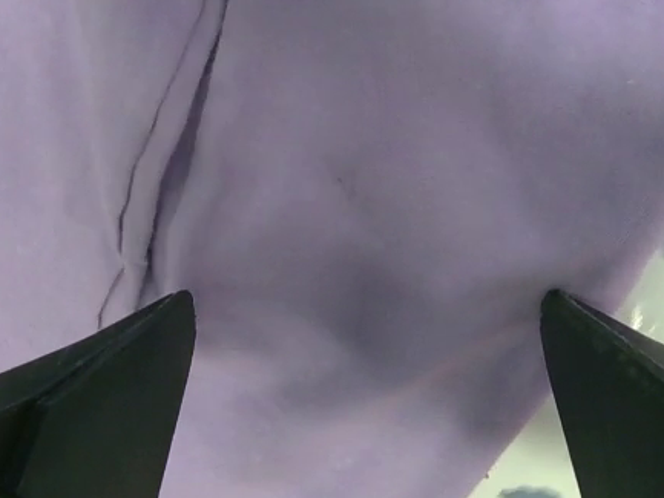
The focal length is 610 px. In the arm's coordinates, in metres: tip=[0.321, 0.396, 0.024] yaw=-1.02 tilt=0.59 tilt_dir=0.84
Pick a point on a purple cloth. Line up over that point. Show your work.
Purple cloth: pixel (491, 65)
Going straight down, the gripper lands at: (372, 295)
Error right in the image: about 0.027 m
Error up in the image: about 0.057 m
Image right, in the arm's axes = (cos(yaw), sin(yaw)) = (cos(-1.02), sin(-1.02)) = (0.523, -0.852)
Image up, in the arm's axes = (-sin(yaw), cos(yaw)) = (0.852, 0.523)
Move = error right * image right + error up * image up = 0.027 * (0.523, -0.852) + 0.057 * (0.852, 0.523) = (0.063, 0.007) m
New position = tip + move = (0.321, 0.396) + (0.063, 0.007) = (0.384, 0.403) m
Distance to move = sqrt(0.063^2 + 0.007^2) = 0.063 m
Lined up before the move (within 0.02 m)? 0.063 >= 0.02, so no
